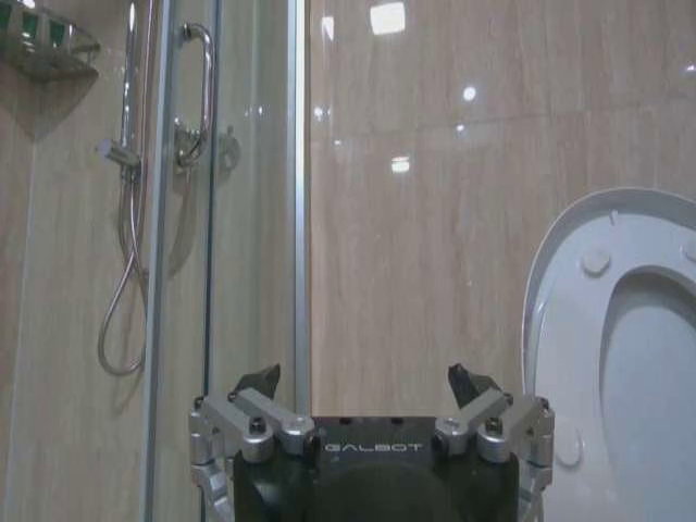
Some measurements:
Quick one: the spot at (x=620, y=319) or the spot at (x=320, y=236), which is farther out from the camera?
spot at (x=320, y=236)
Quick one: the spot at (x=60, y=97) or the spot at (x=232, y=60), which is farther out from the camera?
spot at (x=60, y=97)
Quick one: the spot at (x=83, y=182) or the spot at (x=547, y=89), which is farther out from the camera?
spot at (x=83, y=182)
From where this photo was taken, how far away is the spot at (x=385, y=378)? Use centimeters. Just the number.
80.0
